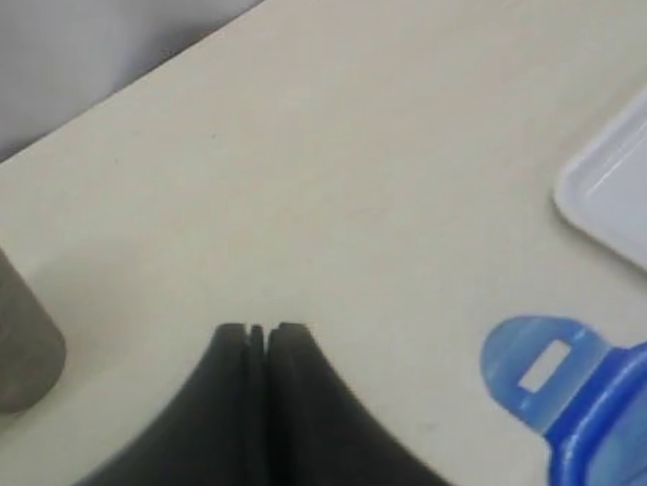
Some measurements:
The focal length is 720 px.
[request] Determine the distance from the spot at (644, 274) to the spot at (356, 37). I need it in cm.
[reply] That's roughly 26.1 cm.
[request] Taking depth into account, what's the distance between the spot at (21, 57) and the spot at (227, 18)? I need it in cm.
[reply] About 17.0 cm apart.
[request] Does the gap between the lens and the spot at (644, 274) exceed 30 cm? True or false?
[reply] true
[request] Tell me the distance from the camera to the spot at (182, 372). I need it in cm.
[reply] Around 40.4 cm.
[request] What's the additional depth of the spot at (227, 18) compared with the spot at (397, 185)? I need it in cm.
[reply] Roughly 11.8 cm farther from the camera.
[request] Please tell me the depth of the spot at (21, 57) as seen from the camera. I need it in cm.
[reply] Its depth is about 47.8 cm.
